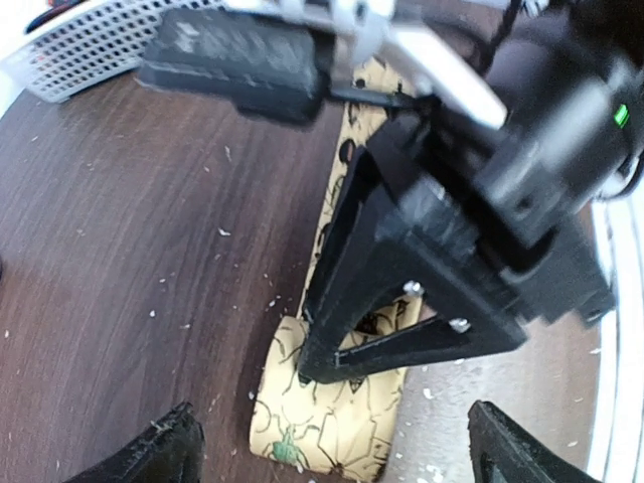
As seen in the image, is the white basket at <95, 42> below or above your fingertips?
above

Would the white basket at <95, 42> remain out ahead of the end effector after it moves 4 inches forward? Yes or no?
yes

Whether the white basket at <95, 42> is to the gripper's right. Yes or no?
no

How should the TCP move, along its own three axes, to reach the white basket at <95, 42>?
left: 9.1 inches; up: 6.8 inches; forward: 8.8 inches

